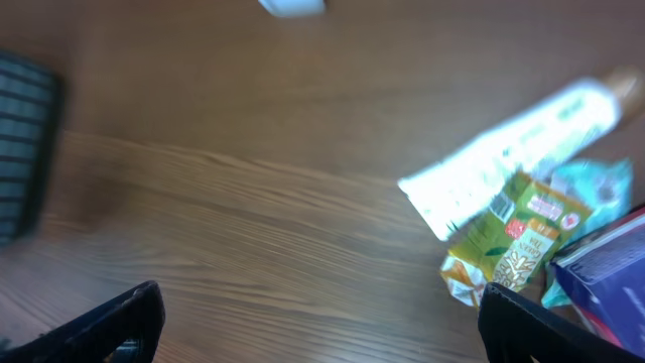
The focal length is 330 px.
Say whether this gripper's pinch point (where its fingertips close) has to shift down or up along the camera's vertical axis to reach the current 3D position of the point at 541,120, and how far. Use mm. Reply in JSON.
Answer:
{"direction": "up", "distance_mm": 90}

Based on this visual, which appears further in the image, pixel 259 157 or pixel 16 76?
pixel 16 76

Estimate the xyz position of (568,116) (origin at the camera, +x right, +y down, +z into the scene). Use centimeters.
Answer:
(22.3, -5.7, 29.0)

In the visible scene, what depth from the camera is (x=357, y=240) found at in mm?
393

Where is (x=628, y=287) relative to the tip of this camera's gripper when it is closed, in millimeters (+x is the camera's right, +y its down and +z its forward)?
(220, 42, 136)

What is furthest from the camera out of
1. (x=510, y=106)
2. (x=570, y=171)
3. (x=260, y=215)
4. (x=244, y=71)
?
(x=244, y=71)

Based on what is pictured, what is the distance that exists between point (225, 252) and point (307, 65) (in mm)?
286

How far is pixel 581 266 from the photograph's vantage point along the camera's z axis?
257mm

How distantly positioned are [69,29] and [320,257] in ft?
2.355

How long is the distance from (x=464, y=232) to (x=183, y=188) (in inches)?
15.81

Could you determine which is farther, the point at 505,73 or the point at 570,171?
the point at 505,73

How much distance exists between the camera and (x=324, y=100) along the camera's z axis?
0.429m

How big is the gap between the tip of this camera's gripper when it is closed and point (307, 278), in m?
0.331

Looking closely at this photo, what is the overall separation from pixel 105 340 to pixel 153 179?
518mm

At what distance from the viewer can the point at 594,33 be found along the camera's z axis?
0.321 meters

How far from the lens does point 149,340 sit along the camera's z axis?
3.47 inches

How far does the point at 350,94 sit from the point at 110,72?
0.482 m

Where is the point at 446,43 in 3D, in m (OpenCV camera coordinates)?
(0.147, -0.157, 0.375)

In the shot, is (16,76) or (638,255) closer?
(638,255)

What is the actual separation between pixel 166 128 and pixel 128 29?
228 mm

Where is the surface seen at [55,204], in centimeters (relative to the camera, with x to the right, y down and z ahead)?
(-51.5, 4.7, 63.3)

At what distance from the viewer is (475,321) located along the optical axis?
335 millimetres

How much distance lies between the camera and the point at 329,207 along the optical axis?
411 mm

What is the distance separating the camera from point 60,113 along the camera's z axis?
622mm

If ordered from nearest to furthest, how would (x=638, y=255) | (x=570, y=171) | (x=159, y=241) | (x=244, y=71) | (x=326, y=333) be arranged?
(x=638, y=255), (x=570, y=171), (x=326, y=333), (x=244, y=71), (x=159, y=241)

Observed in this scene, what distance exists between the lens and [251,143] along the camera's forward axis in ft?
1.532

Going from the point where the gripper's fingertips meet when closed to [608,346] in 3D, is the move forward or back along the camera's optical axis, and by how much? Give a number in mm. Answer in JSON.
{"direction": "back", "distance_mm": 35}
